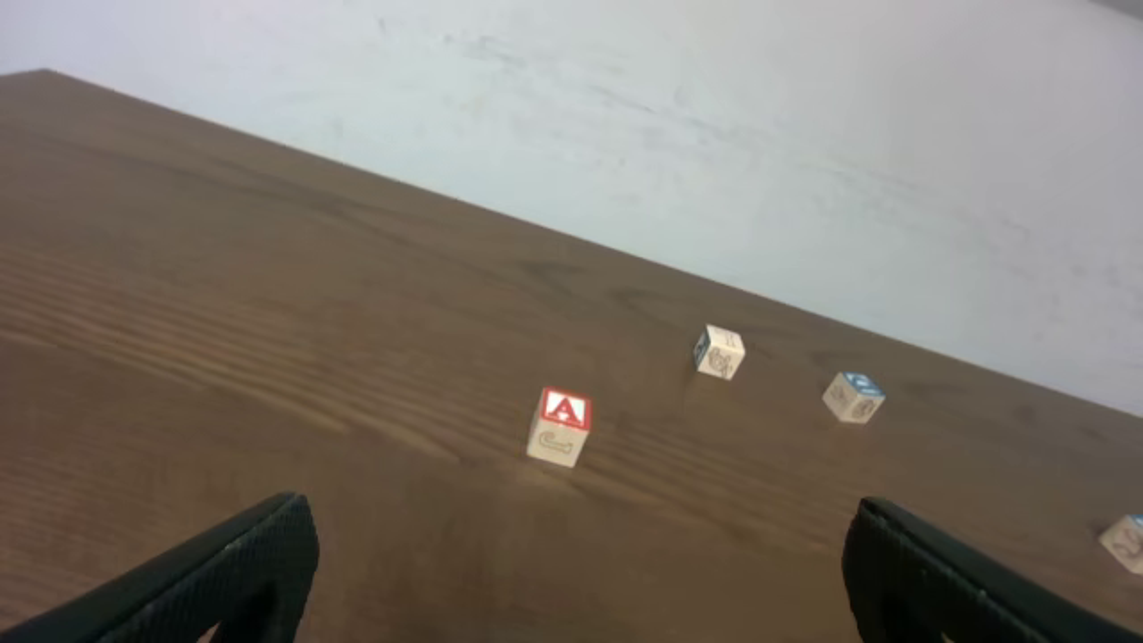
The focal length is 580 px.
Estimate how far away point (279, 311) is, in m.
0.375
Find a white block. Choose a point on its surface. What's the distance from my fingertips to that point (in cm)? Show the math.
Where the fingertips would meet: at (571, 526), depth ~ 9.5 cm
White block: at (720, 349), depth ~ 45.8 cm
Forward = object depth - fingertip depth = 45.8 - 9.5 = 36.3 cm
Right of the fingertips ~ 11.4 cm
Down from the fingertips ~ -1.2 cm
Straight-line distance = sqrt(forward**2 + right**2 + down**2) = sqrt(36.3**2 + 11.4**2 + (-1.2)**2) = 38.1 cm
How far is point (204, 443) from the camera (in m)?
0.279
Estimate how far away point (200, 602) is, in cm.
6.8
